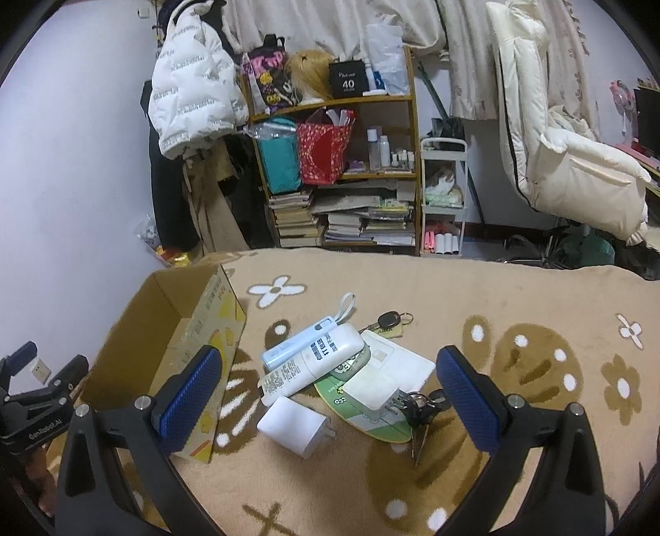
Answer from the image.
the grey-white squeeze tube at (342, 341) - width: 0.038 m.
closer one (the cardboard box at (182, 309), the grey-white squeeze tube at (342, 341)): The grey-white squeeze tube.
